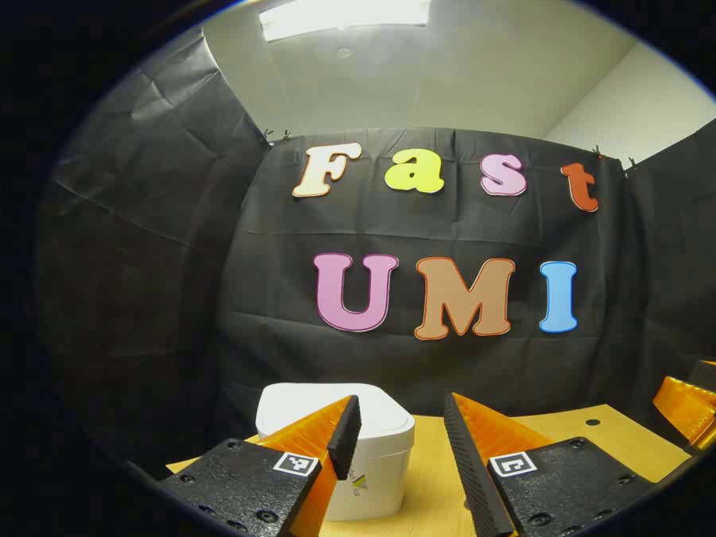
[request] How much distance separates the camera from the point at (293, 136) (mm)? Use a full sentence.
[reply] The distance between the lens and the point at (293, 136) is 1197 mm.
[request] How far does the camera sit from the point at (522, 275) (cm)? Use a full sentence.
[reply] The point at (522, 275) has a depth from the camera of 69.2 cm.
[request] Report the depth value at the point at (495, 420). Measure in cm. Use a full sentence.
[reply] Looking through the camera, the point at (495, 420) is about 8.5 cm away.
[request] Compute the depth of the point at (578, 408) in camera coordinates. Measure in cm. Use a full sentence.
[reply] In camera coordinates, the point at (578, 408) has a depth of 52.1 cm.
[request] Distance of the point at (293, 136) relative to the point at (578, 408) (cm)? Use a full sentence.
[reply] The segment joining the point at (578, 408) and the point at (293, 136) has a length of 198.4 cm.
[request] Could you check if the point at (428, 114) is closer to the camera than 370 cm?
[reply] Yes.
